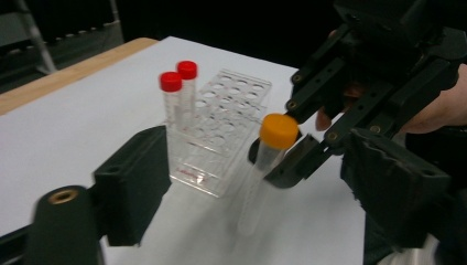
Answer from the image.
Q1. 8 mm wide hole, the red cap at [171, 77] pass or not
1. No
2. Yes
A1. 1. No

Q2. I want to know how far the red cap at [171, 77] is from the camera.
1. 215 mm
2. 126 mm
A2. 1. 215 mm

